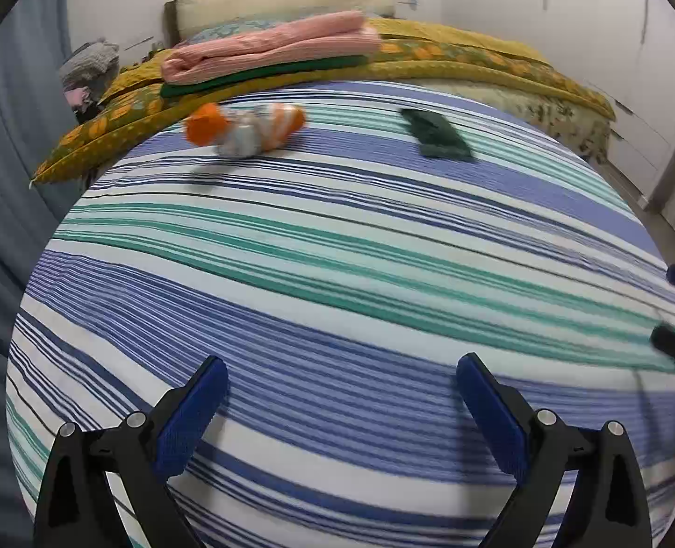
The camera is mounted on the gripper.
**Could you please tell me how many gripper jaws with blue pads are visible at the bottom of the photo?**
Two

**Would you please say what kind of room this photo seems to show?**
A bedroom

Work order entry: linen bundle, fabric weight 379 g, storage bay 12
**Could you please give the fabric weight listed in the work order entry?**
379 g

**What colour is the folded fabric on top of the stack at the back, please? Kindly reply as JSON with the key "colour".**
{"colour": "pink"}

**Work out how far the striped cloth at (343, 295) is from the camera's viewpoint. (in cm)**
14.3cm

